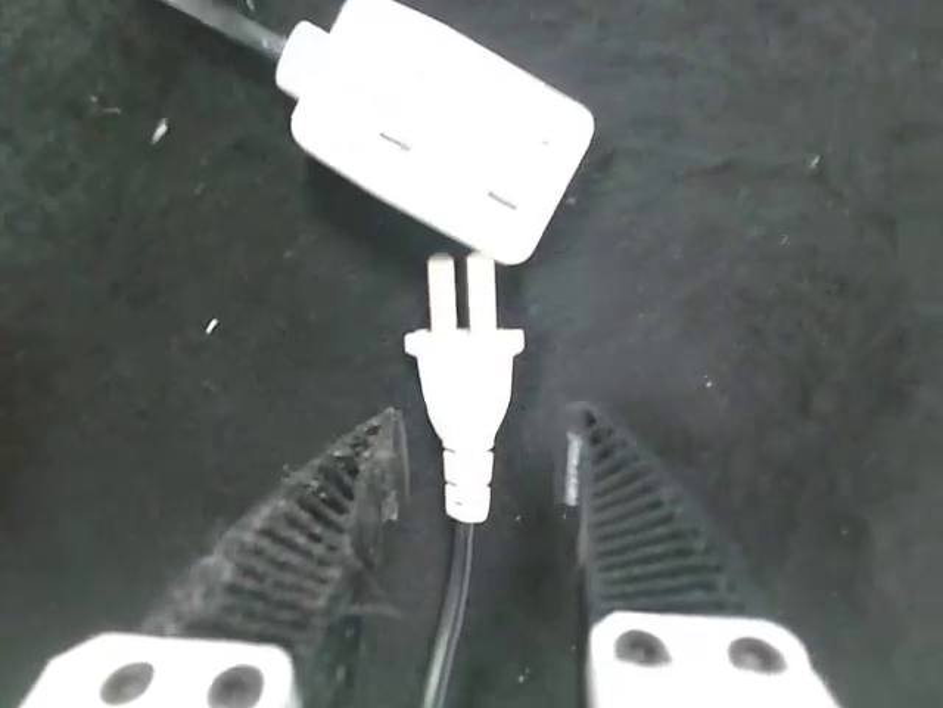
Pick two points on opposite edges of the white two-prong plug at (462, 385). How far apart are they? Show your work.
Actual size ≈ 1.9 cm
Endpoints: (420, 377), (510, 396)
Size in the image = √((510 − 420)² + (396 − 377)²) = 92 px
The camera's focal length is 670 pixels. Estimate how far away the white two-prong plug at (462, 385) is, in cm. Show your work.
Depth = focal length × actual size ÷ size in the image = 670 × 1.9 ÷ 92 = 13.8 cm
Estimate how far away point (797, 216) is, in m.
0.141
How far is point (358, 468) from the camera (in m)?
0.110
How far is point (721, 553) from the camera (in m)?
0.091
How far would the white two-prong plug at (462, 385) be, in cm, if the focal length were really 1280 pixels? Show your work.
Depth = focal length × actual size ÷ size in the image = 1280 × 1.9 ÷ 92 = 26.4 cm
